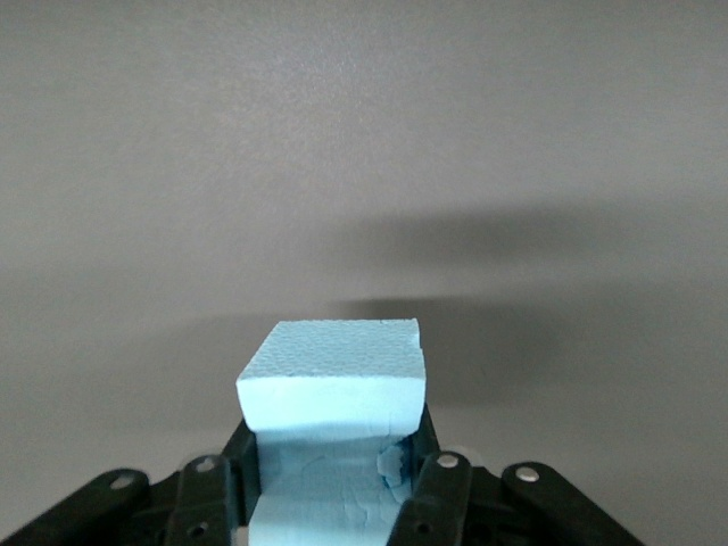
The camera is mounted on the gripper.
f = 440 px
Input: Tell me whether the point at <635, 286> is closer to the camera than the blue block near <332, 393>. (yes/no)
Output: No.
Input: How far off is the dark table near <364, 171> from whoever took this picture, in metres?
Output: 0.244 m.
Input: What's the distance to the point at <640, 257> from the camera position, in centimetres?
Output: 24.8 cm.
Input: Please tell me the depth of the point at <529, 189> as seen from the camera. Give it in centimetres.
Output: 24.2 cm.
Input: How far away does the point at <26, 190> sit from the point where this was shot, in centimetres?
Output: 25.5 cm.
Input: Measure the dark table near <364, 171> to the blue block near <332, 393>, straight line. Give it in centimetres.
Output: 15.0 cm.
